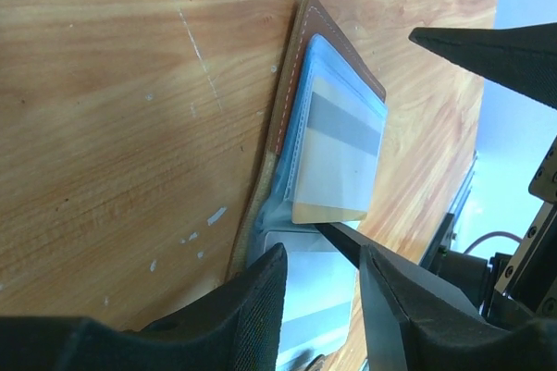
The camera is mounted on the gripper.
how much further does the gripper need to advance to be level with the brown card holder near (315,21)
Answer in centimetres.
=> 6.2 centimeters
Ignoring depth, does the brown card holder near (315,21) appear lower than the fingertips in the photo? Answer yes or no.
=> no
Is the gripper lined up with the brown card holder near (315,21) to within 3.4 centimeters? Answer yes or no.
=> no
